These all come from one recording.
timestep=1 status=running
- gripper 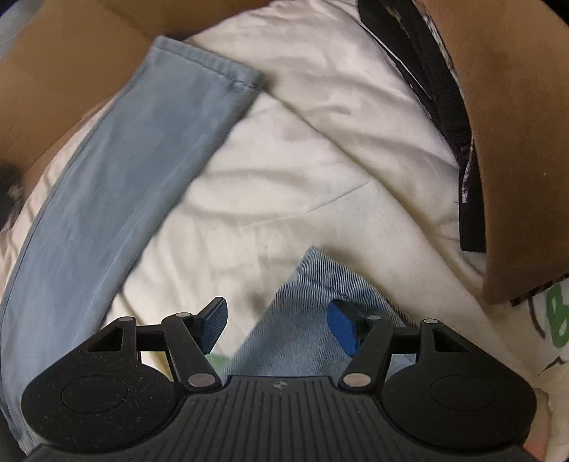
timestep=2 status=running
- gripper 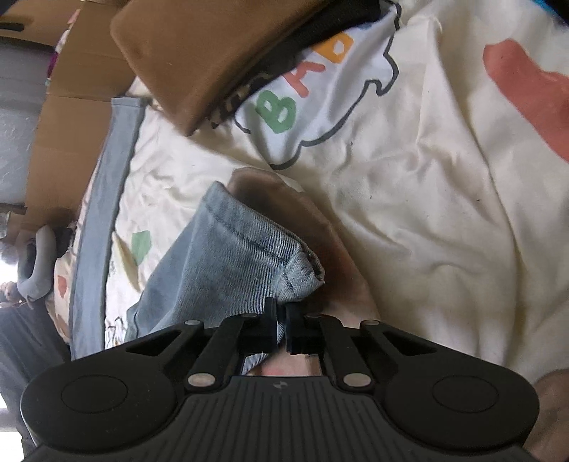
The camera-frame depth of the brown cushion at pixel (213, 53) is 174 mm.
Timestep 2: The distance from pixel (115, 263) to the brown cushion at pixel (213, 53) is 380 mm.
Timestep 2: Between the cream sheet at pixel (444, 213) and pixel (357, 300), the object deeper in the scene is pixel (357, 300).
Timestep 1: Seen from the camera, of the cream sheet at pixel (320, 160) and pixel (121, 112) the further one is pixel (121, 112).
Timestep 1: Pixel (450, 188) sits 142 mm from the camera.
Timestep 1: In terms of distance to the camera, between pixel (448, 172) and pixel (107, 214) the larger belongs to pixel (107, 214).
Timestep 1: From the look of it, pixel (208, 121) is 206 mm from the camera.
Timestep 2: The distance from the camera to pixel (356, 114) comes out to 155 mm.
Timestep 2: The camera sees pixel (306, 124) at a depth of 176 mm.
